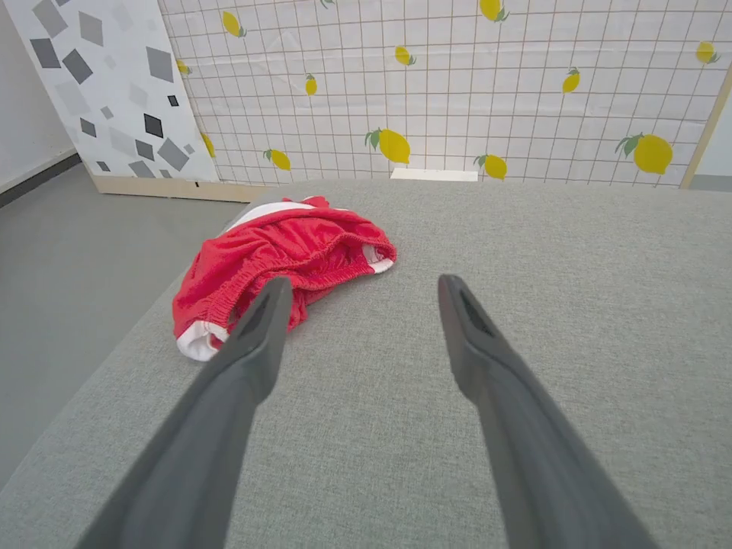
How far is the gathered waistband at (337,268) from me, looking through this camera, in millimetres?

About 323 mm

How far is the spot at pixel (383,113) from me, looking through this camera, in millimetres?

About 924 mm

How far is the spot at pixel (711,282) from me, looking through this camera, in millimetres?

About 301 mm

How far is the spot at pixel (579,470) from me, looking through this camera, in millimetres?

About 67 mm

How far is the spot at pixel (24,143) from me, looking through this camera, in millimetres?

About 1415 mm

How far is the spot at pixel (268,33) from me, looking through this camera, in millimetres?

About 853 mm

